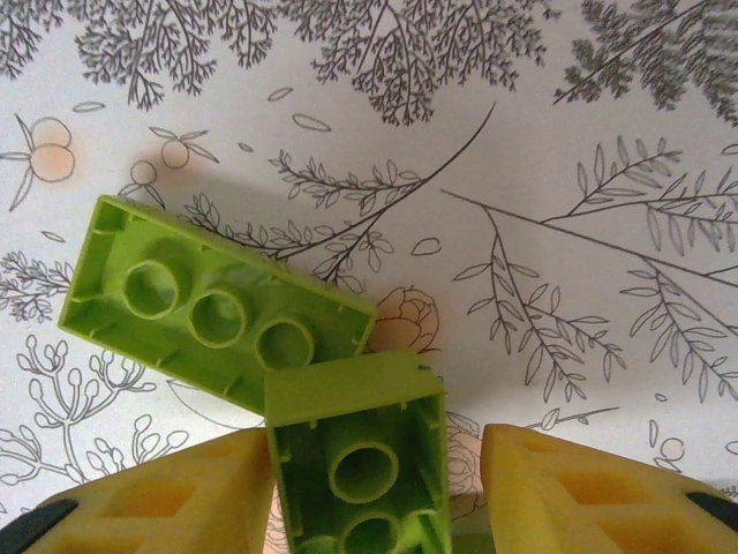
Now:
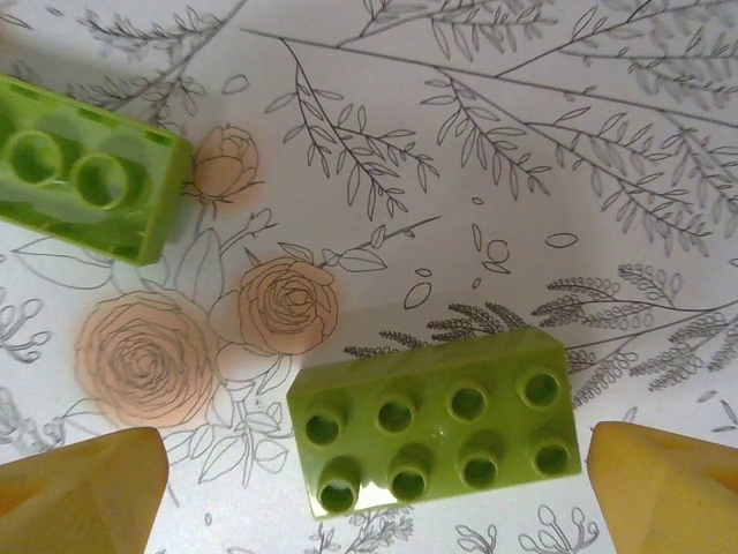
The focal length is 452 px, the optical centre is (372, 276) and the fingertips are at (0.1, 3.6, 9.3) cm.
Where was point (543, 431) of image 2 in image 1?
out of view
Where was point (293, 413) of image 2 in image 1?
out of view
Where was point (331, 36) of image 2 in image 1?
[537, 210]
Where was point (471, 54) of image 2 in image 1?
[683, 249]
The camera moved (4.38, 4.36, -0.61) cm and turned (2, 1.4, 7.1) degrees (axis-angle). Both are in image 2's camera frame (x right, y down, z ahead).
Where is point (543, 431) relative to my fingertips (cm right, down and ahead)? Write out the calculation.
Match in image 1: out of view, so can't triangulate
Estimated depth: about 9.8 cm
Right of the camera = (x - centre x) * depth / focal length = (543 - 372) * 9.8 / 452 = 3.7 cm
Down from the camera = (y - centre y) * depth / focal length = (431 - 276) * 9.8 / 452 = 3.4 cm
From the fingertips = (right, down, depth) - fingertips = (3.7, 3.4, 9.8) - (0.1, 3.6, 9.3) = (3.6, -0.2, 0.5) cm
Would closing now pinch that exact spot? maybe
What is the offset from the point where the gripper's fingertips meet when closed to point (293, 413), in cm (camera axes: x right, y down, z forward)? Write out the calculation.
Match in image 1: out of view, so can't triangulate
Estimated depth: about 10.2 cm
Right of the camera = (x - centre x) * depth / focal length = (293 - 372) * 10.2 / 452 = -1.8 cm
Down from the camera = (y - centre y) * depth / focal length = (413 - 276) * 10.2 / 452 = 3.1 cm
From the fingertips = (right, down, depth) - fingertips = (-1.8, 3.1, 10.2) - (0.1, 3.6, 9.3) = (-1.9, -0.5, 0.9) cm
Would closing now pinch that exact spot? maybe
